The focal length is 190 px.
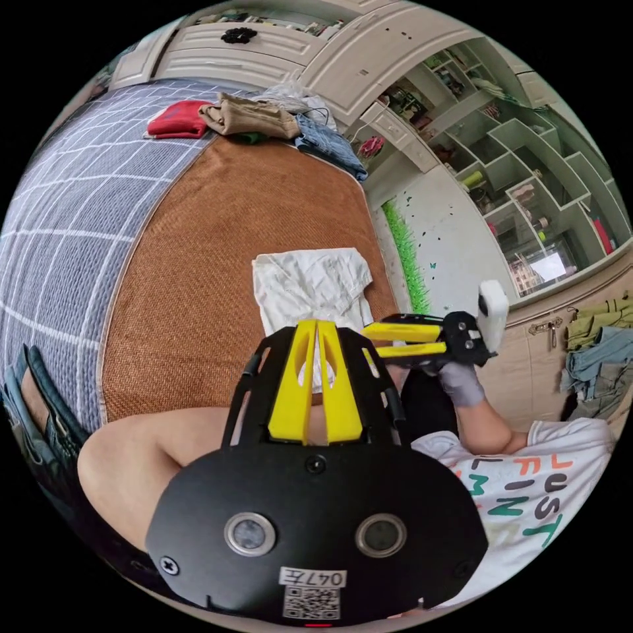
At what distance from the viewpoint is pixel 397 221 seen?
7.502 feet

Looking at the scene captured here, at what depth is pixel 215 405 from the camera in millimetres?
340

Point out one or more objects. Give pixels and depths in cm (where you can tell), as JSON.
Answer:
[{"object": "shelving wall", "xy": [521, 178]}, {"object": "shorts", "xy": [310, 287], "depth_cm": 55.0}]

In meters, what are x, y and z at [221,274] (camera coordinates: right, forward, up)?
(-0.254, 0.437, 0.126)

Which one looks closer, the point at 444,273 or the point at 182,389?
the point at 182,389

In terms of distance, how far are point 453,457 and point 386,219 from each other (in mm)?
2919

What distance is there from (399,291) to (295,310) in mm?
2120

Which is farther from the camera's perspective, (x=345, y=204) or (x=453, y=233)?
(x=453, y=233)

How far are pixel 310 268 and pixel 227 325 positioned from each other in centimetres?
30.4

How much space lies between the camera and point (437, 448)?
443 mm

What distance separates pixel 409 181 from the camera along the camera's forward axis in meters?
2.059

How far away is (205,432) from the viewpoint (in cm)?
18.8

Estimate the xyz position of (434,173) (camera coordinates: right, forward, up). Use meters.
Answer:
(1.555, 1.713, 2.002)

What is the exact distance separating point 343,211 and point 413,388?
0.858 meters

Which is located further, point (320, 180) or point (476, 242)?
point (476, 242)

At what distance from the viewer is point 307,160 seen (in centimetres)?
83.8

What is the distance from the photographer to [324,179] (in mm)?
854

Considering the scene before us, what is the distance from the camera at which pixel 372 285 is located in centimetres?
76.4
